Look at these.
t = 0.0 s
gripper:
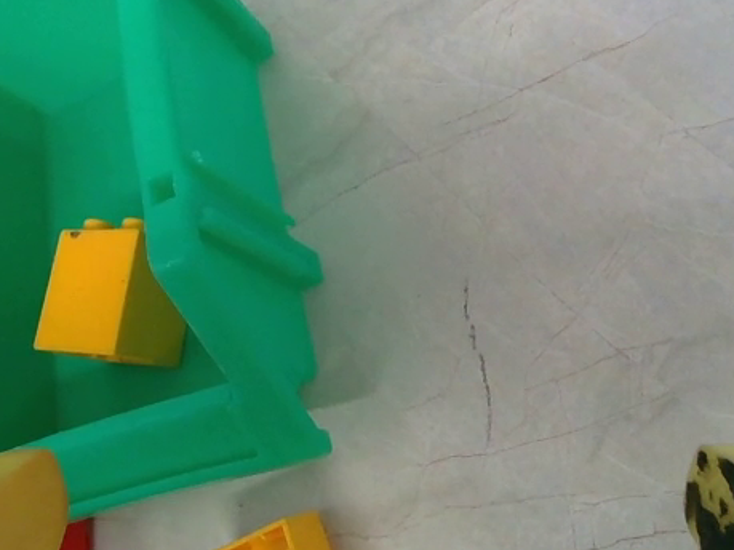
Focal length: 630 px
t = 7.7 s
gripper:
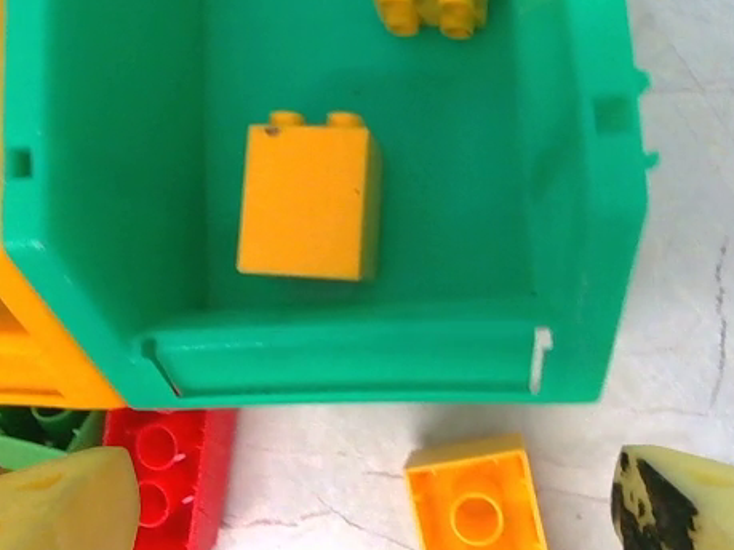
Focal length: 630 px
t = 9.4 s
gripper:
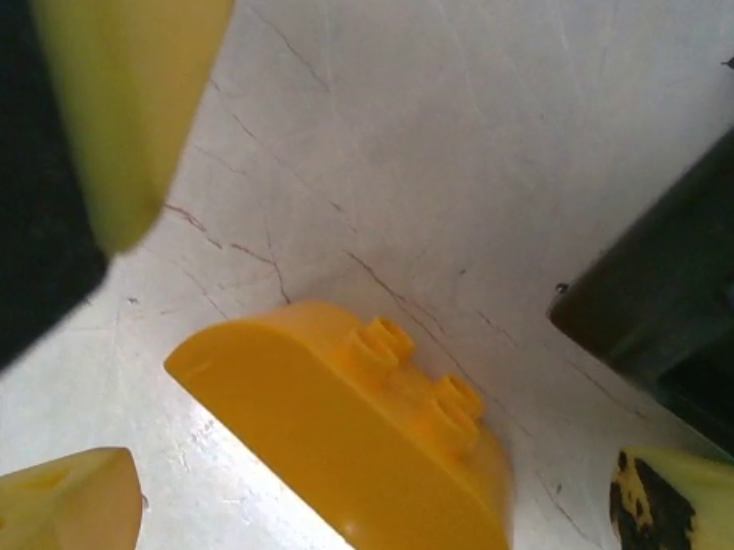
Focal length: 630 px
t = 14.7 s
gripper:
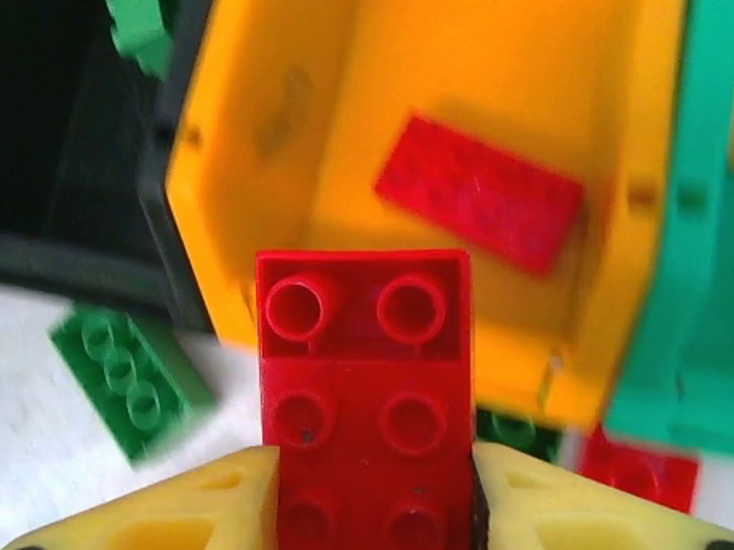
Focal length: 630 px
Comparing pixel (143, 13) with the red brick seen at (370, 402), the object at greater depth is pixel (143, 13).
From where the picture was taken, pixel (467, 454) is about 8.3 centimeters away.
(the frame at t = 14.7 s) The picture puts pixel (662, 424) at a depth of 16.7 centimeters.
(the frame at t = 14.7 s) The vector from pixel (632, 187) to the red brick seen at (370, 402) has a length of 8.8 centimeters.
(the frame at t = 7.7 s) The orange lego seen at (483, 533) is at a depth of 16.3 centimeters.
